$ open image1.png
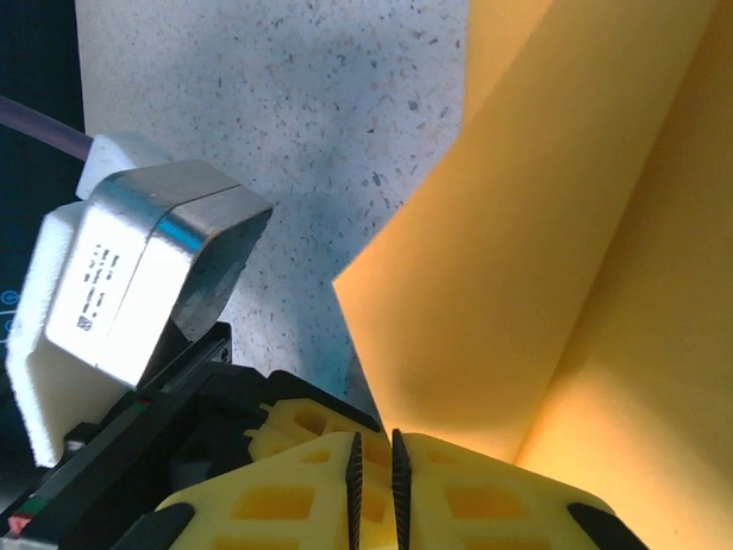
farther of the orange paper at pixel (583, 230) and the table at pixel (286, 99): The table
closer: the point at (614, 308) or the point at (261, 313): The point at (614, 308)
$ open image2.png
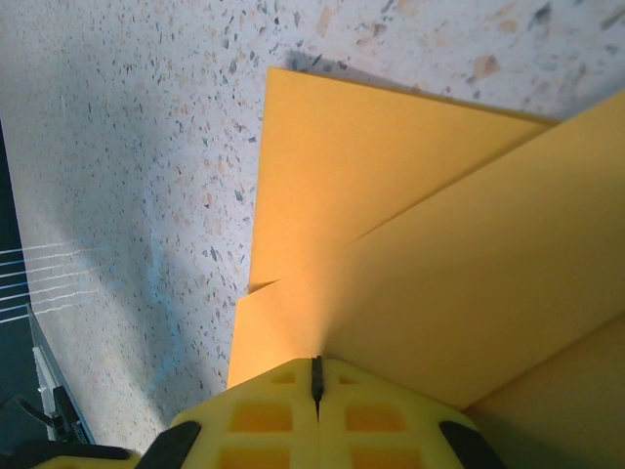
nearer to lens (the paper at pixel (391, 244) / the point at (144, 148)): The paper at pixel (391, 244)
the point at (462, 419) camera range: 0.063 metres
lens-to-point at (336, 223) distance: 0.082 metres
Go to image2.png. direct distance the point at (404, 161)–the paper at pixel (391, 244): 0.015 metres
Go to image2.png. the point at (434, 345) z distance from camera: 0.069 metres
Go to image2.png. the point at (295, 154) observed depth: 0.088 metres
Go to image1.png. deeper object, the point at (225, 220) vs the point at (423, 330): The point at (423, 330)
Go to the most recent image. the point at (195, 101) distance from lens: 0.121 metres
